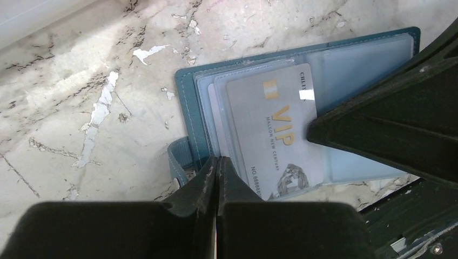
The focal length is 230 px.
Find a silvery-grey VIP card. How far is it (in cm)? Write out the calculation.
Pixel: (272, 114)
Edges: (267, 73), (294, 191)
Apparent size = sqrt((294 - 267)^2 + (191 - 73)^2) = 121 px
Actual size ≈ 8.4 cm
Distance from the camera = focal length * actual size / apparent size = 230 * 8.4 / 121 = 16.0 cm
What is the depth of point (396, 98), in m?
0.119
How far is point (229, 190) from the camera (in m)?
0.089
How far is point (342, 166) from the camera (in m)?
0.172
